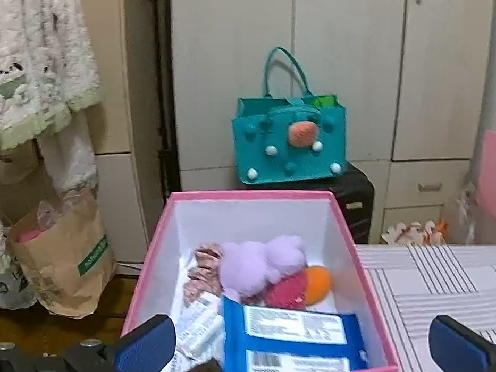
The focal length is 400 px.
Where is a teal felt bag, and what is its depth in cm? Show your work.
Position in the image: (265, 155)
Edge pixels: (235, 117), (345, 110)
Span in the image = sqrt((345 - 235)^2 + (117 - 110)^2) = 110 px
Real span ≈ 28.6 cm
Depth = focal length * real span / span in the image = 400 * 28.6 / 110 = 104.0 cm
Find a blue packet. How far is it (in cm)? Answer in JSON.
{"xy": [268, 343], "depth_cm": 31.2}
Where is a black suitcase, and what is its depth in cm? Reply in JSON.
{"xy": [353, 189], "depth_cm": 109.9}
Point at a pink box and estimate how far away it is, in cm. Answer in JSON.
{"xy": [197, 218], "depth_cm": 49.8}
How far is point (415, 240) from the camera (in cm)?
141.7
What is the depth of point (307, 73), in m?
1.116
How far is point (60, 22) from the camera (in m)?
0.838
